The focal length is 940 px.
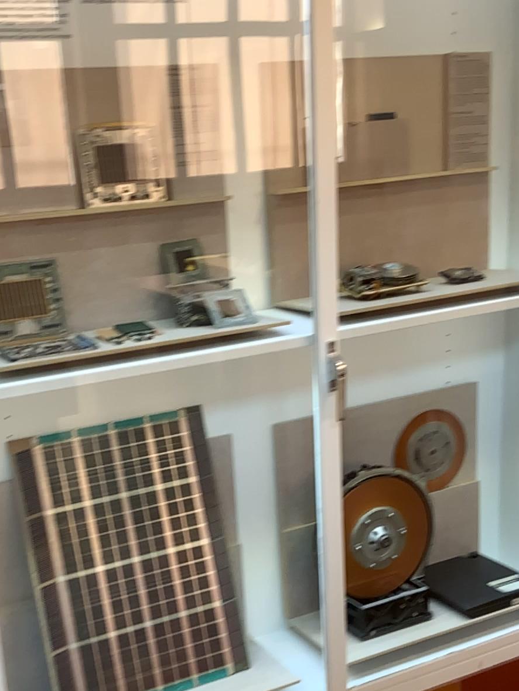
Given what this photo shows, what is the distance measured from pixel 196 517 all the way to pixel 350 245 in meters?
0.85

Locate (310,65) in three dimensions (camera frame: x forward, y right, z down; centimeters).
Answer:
(222, 12, -65)

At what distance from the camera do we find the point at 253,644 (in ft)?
8.79

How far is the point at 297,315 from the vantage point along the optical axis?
2.34 metres

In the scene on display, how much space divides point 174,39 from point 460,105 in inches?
35.4

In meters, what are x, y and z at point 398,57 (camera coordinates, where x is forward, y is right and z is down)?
(2.62, 0.37, -0.78)

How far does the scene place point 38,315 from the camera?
85.4 inches

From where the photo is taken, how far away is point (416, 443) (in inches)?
111

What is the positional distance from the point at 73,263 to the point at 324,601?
1.03 metres

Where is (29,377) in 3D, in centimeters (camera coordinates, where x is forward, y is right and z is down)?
(193, -48, 7)

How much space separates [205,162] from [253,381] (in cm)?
61

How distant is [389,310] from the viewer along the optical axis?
2.33 metres

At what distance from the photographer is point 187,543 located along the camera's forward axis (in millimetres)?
2418

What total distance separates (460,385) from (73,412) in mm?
1255

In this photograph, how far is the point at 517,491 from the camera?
9.61 feet

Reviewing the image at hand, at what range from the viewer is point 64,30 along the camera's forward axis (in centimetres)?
214

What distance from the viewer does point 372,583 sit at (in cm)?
266
